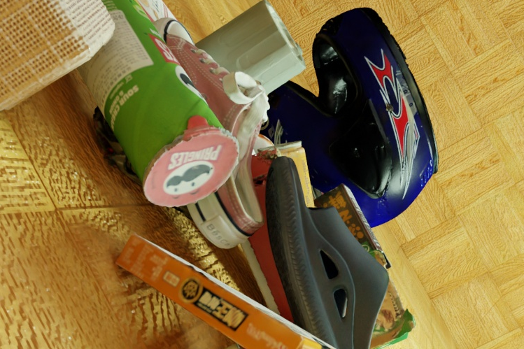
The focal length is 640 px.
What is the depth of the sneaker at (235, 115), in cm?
54.2
